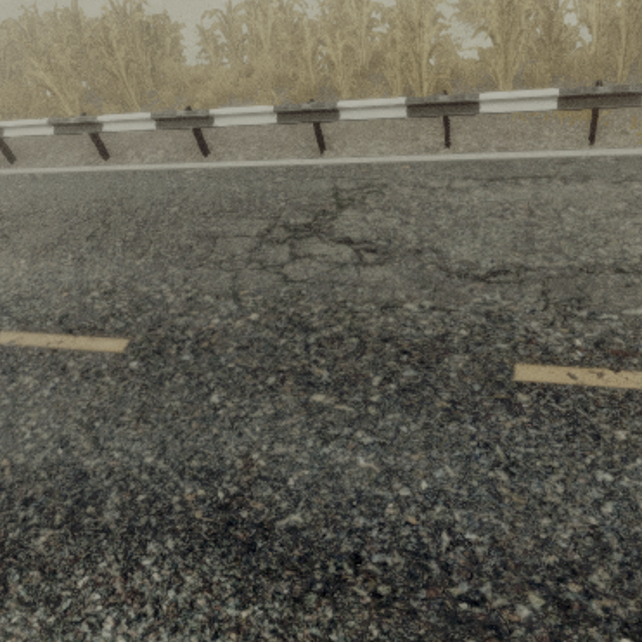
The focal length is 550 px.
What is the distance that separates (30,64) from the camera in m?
12.6

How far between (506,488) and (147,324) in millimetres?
4160

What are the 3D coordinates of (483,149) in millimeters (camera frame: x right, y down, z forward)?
(2343, -2470, 7599)

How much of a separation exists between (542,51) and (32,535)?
9.54 m

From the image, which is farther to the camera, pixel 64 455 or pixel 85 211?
pixel 85 211

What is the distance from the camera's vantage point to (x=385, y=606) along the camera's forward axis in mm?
4063

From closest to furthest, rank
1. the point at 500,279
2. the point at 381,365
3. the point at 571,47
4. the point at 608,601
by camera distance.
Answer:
the point at 608,601 → the point at 381,365 → the point at 500,279 → the point at 571,47

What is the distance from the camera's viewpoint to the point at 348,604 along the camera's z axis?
413cm

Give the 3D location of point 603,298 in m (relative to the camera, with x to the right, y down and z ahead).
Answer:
(2.76, -0.23, 5.23)

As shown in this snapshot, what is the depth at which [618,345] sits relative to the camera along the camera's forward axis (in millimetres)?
4857

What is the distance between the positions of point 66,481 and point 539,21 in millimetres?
8463

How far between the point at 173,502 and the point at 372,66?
336 inches

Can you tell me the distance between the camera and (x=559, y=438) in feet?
14.6

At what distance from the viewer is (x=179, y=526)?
4.80 meters

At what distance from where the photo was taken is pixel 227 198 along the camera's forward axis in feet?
25.8

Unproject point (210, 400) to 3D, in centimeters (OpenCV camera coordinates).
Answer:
(-105, 74, 553)

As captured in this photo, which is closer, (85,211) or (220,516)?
(220,516)

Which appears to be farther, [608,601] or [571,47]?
[571,47]

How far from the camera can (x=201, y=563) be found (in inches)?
180

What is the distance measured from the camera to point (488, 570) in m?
4.02

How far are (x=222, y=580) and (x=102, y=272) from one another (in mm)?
4316

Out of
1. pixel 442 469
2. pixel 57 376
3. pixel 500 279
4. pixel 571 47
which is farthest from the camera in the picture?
pixel 571 47

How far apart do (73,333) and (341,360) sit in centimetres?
324
